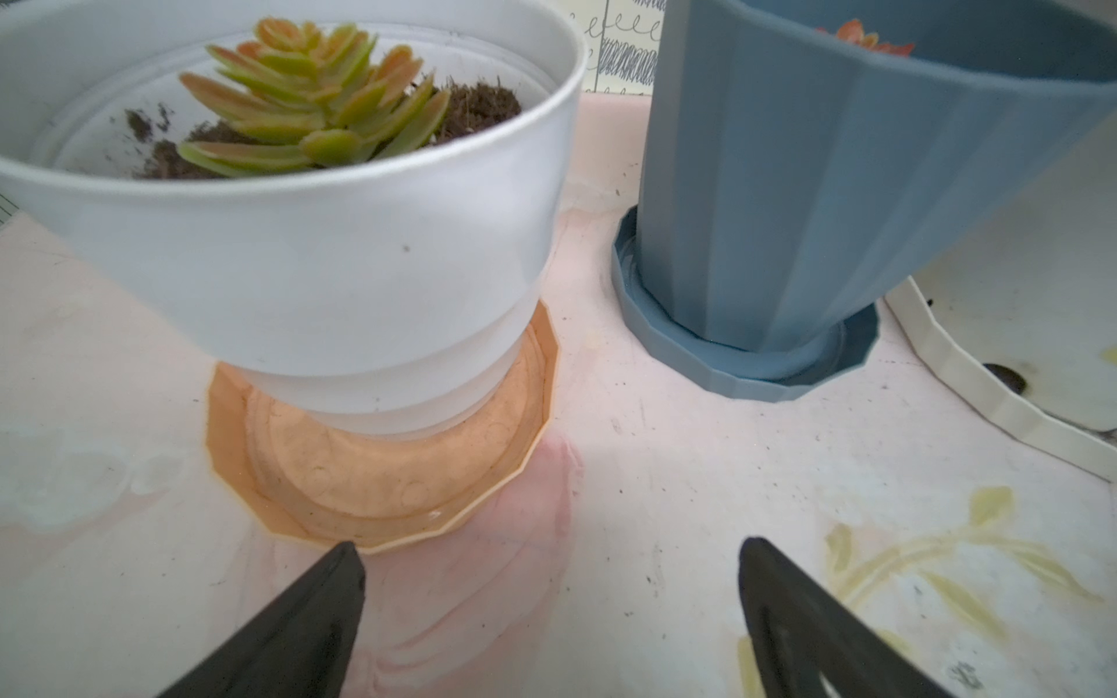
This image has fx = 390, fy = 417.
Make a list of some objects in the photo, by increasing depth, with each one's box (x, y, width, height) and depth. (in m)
- white plant pot: [0, 0, 586, 436]; 0.078 m
- green succulent plant: [177, 17, 273, 160]; 0.096 m
- blue plant pot: [629, 0, 488, 384]; 0.111 m

